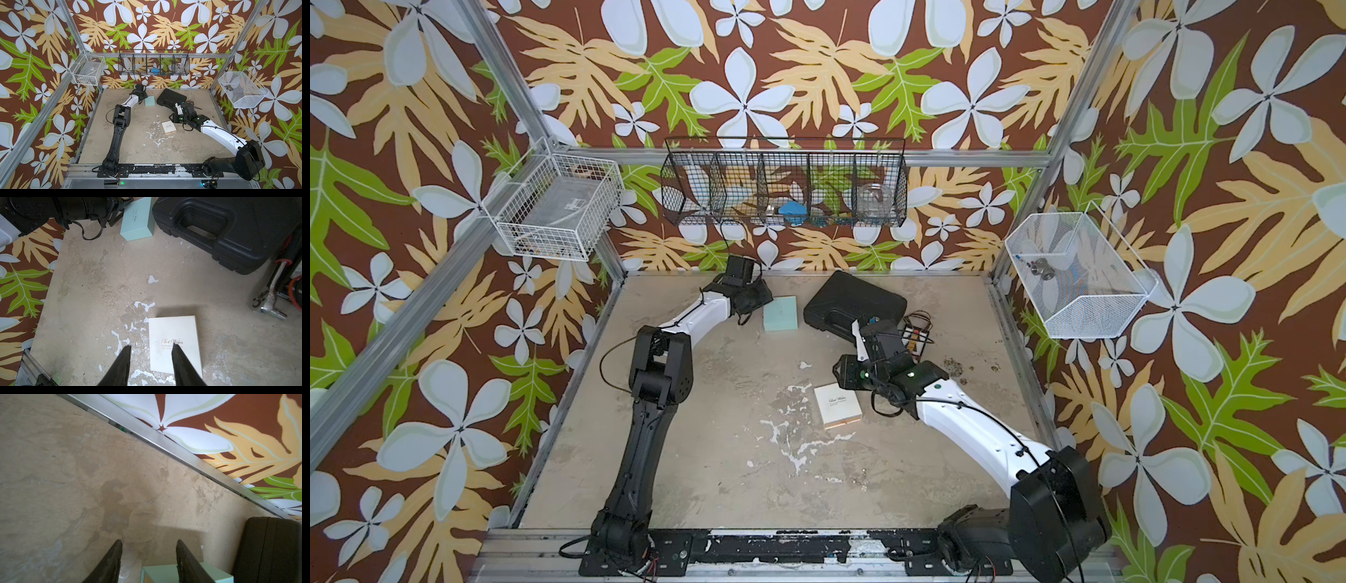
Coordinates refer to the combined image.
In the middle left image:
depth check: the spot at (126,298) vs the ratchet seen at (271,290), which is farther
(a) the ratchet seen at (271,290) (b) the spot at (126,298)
(b)
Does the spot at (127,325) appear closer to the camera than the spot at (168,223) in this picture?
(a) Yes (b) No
(b)
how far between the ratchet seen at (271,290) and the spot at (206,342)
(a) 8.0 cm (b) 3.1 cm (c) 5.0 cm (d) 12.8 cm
(d)
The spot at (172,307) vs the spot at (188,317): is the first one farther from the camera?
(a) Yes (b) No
(a)
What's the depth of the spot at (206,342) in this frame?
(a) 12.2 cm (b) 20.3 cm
(b)
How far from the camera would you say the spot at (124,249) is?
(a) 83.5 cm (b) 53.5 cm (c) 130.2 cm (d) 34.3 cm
(d)
